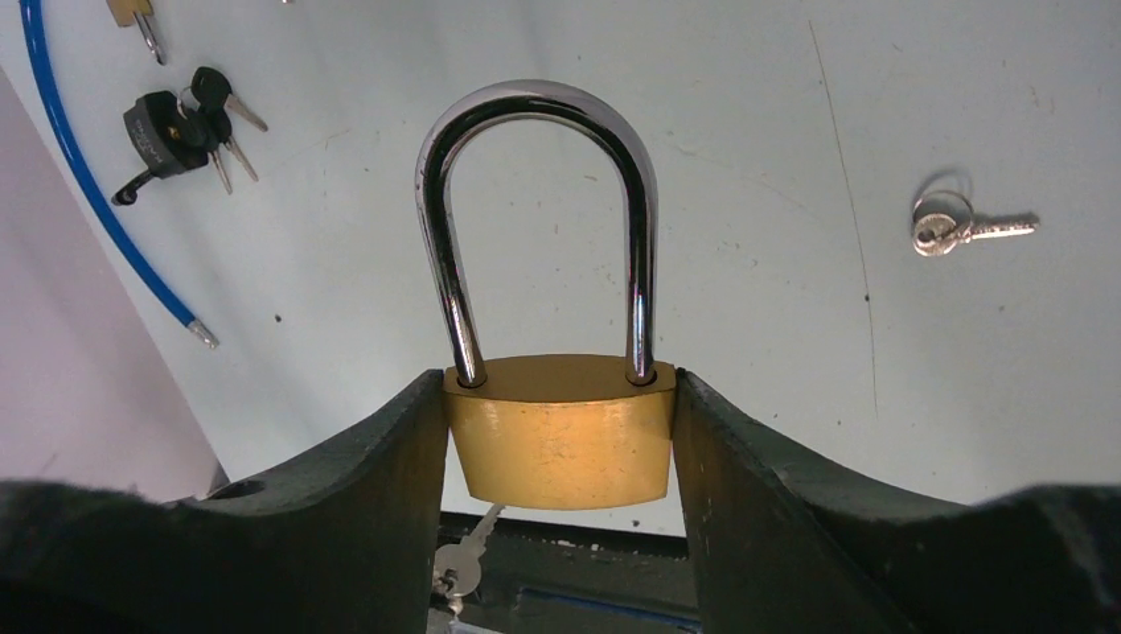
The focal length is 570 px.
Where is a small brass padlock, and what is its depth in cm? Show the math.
Location: (558, 416)
Opposite edges: (443, 306), (653, 285)
Size in pixels = √((653 - 443)² + (306 - 285)²) = 211 px
Physical size ≈ 5.1 cm
Distance from the camera = focal length · physical size / size in pixels = 570 · 5.1 / 211 = 13.8 cm
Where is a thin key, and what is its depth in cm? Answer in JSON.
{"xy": [220, 119], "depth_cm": 40.6}
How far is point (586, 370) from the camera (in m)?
0.15
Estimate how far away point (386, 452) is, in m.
0.09
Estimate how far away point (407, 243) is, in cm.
38.2
